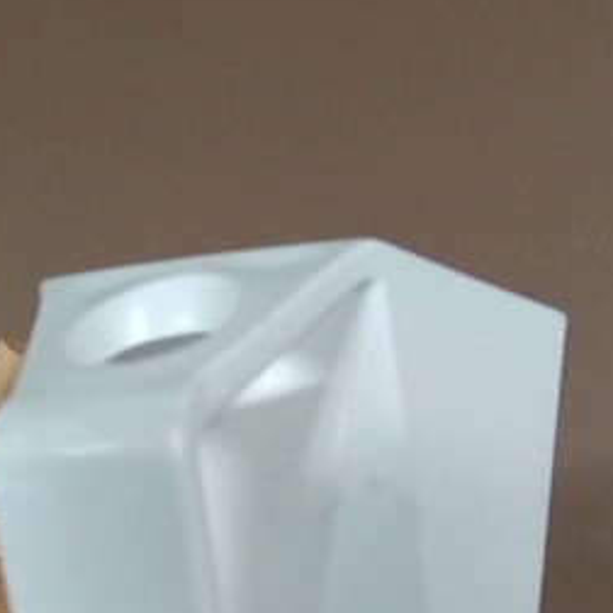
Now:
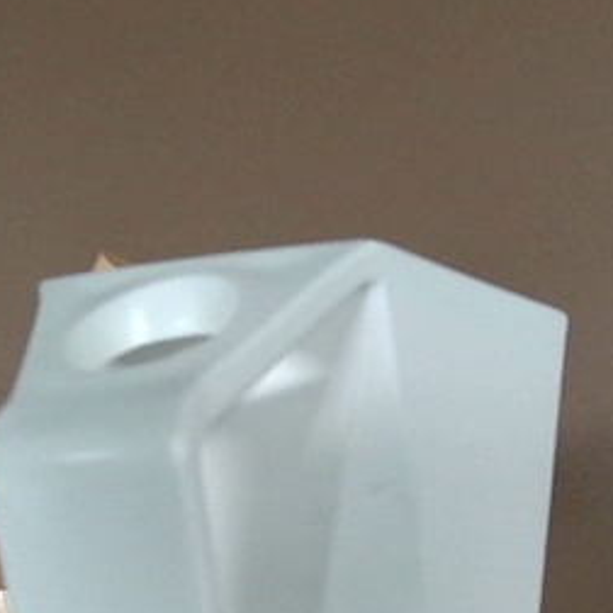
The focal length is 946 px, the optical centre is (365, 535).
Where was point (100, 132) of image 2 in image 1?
[37, 201]
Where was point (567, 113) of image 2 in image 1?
[469, 200]
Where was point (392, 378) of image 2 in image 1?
moved
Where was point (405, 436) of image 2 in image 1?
moved
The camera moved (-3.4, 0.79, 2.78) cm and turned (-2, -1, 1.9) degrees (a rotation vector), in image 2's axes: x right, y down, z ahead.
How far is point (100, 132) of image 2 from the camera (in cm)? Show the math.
In image 1: (37, 201)
Lens distortion: small
Without the rotation = (37, 201) rotated by (2, 1, -1.9) degrees = (40, 176)
Shift in x = 40 - 100 = -60 px
Pixels from centre = 40 - 365 = -325 px
Depth = (focal length * move right - pixels from centre * move ahead) / shift = (946 * (-3.4) - (-325) * 2.78) / (-60) = (-3216.4 - (-903.5)) / (-60) = -2312.9 / (-60) = 38.5 cm
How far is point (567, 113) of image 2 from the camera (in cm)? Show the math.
In image 1: (469, 200)
Lens distortion: small
Without the rotation = (469, 200) rotated by (2, 1, -1.9) degrees = (475, 158)
Shift in x = 475 - 567 = -92 px
Pixels from centre = 475 - 365 = 110 px
Depth = (focal length * move right - pixels from centre * move ahead) / shift = (946 * (-3.4) - 110 * 2.78) / (-92) = (-3216.4 - 305.8) / (-92) = -3522.2 / (-92) = 38.3 cm
